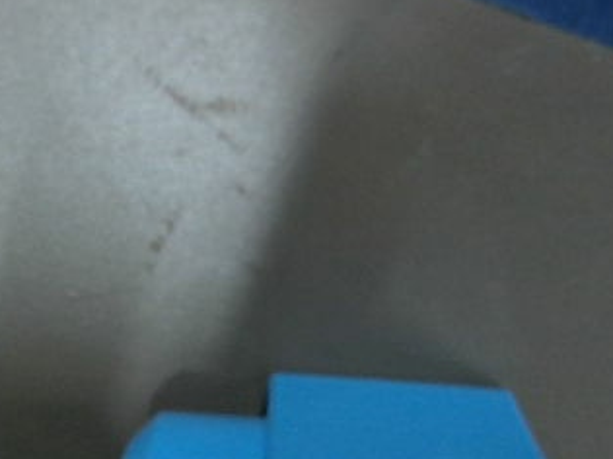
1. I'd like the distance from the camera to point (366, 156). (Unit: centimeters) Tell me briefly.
It's about 13.1 centimeters away.
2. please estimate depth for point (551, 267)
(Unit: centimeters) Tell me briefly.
It's 13.6 centimeters away.
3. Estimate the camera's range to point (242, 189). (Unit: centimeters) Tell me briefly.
About 13.2 centimeters from the camera.
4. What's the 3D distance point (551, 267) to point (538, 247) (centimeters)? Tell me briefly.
0.4 centimeters or so.
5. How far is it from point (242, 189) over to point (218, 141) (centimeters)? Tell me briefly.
My estimate is 0.8 centimeters.
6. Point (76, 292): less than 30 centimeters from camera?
Yes.
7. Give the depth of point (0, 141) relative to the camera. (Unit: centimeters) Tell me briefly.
12.9 centimeters or so.
